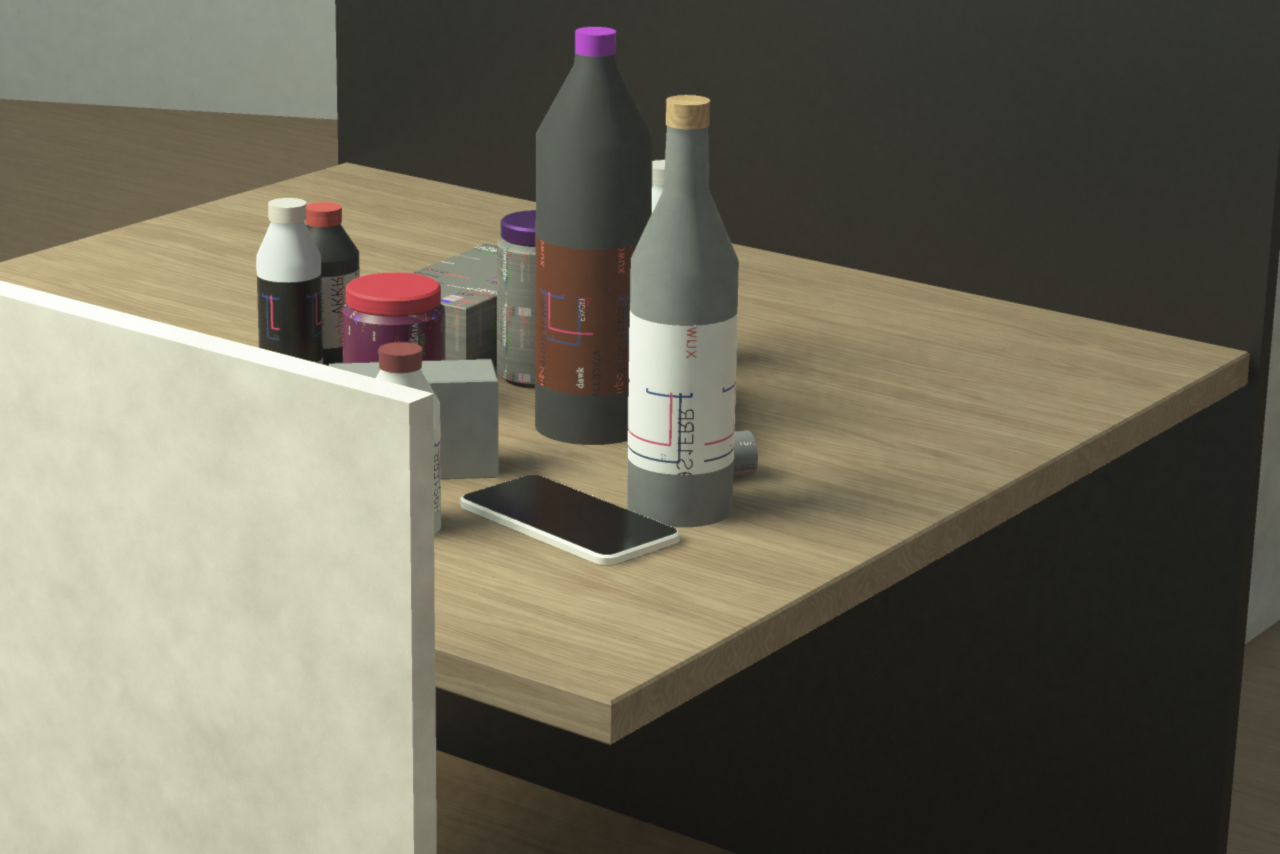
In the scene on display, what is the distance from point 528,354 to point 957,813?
0.728m

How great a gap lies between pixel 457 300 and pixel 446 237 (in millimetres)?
410

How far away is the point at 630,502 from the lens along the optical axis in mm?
2167

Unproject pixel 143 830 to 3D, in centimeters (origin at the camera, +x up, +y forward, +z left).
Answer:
(-24.7, 184.9, 30.4)

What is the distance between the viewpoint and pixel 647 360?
6.939ft

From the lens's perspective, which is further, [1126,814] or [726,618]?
[1126,814]

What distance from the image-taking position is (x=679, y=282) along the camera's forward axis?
208.7 centimetres

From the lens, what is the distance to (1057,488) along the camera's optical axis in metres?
2.308

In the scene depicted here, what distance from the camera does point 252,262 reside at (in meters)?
2.763

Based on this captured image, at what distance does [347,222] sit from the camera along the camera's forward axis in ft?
9.502

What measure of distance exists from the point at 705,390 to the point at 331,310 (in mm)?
465

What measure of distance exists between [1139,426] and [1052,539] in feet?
1.089

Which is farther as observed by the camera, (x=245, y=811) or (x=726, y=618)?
(x=726, y=618)

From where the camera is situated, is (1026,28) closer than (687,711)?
Yes

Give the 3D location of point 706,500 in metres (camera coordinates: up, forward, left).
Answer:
(-0.052, 2.145, -0.047)

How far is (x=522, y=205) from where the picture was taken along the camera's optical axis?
296.5 cm

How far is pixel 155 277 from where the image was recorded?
271.3 cm

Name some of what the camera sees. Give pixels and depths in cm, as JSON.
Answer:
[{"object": "bottle", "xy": [588, 245], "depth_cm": 225.6}]
